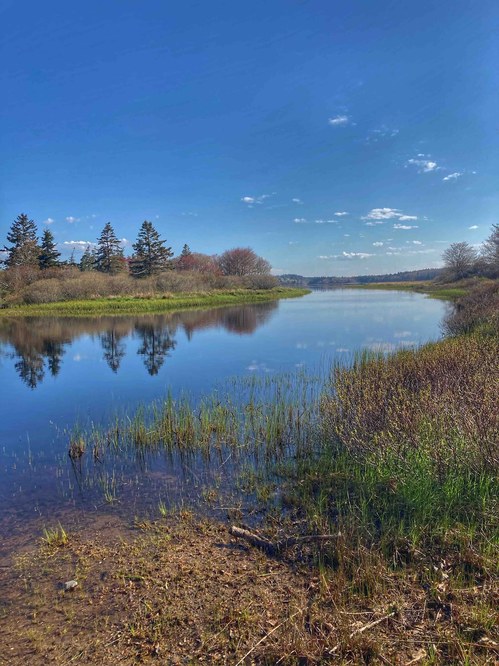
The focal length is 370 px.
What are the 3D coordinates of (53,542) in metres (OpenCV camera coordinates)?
(-2.19, 2.33, 4.09)

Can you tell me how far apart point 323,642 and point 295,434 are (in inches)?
177

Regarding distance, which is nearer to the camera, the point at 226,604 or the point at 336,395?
the point at 226,604

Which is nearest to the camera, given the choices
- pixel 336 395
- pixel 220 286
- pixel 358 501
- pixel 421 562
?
pixel 421 562

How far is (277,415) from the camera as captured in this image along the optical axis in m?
7.27

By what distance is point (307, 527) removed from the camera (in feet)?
13.6

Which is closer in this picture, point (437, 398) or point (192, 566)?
point (192, 566)

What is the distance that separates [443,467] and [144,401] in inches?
299

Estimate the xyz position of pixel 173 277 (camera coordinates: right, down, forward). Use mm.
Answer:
(-9893, -7197, 47625)

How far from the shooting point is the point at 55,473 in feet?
19.5

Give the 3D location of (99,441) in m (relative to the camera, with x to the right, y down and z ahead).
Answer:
(-2.83, 2.05, 6.94)

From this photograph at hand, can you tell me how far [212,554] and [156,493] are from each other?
176 cm

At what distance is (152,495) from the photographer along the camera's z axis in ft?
16.9

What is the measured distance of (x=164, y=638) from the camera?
108 inches

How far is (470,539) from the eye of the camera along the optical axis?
10.7 feet

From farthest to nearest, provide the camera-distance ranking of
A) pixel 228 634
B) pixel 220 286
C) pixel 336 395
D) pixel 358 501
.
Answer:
pixel 220 286
pixel 336 395
pixel 358 501
pixel 228 634

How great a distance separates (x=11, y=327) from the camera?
2550 centimetres

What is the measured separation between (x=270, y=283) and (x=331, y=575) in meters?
64.7

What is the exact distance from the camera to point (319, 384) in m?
10.3

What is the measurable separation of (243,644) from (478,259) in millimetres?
67965

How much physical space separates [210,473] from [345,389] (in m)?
3.08

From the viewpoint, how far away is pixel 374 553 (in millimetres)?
3322

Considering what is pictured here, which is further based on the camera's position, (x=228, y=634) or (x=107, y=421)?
(x=107, y=421)
